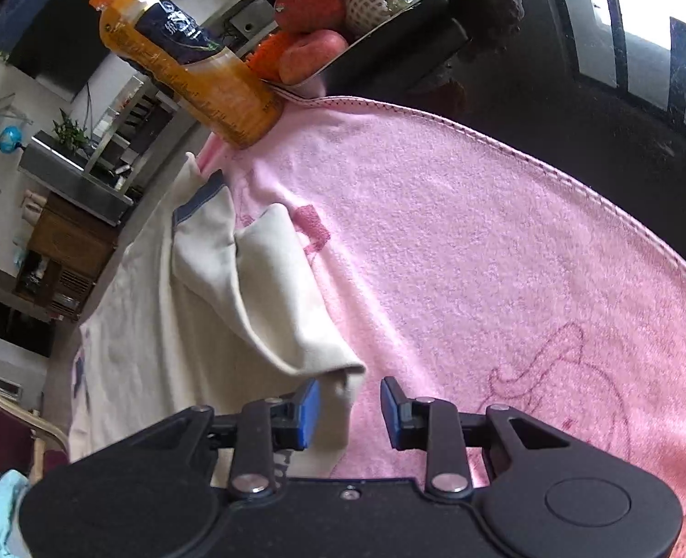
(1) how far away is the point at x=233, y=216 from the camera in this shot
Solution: Approximately 32.3 cm
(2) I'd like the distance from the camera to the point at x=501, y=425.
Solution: Approximately 7.3 cm
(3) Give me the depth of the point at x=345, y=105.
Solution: Approximately 30.4 cm
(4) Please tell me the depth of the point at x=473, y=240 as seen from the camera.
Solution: Approximately 17.8 cm
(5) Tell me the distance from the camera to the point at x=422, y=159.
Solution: Approximately 22.4 cm
